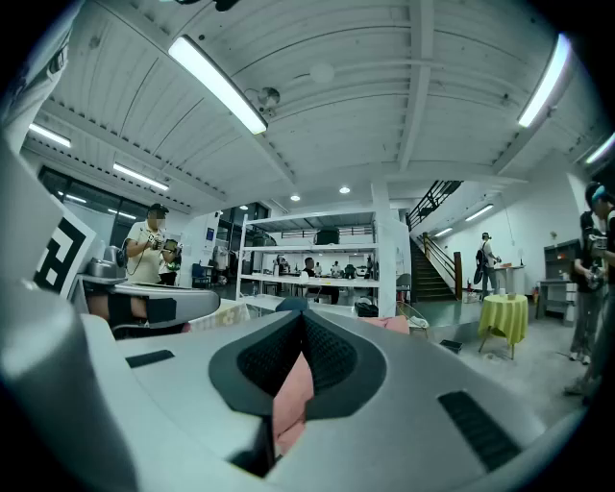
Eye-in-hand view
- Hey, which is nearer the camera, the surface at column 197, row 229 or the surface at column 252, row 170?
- the surface at column 252, row 170
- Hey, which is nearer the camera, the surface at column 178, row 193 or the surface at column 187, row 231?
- the surface at column 178, row 193
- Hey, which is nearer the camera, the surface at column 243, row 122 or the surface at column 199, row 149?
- the surface at column 243, row 122
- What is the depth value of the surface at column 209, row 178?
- about 8.3 feet
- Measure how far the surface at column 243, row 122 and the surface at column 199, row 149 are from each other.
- about 4.1 feet
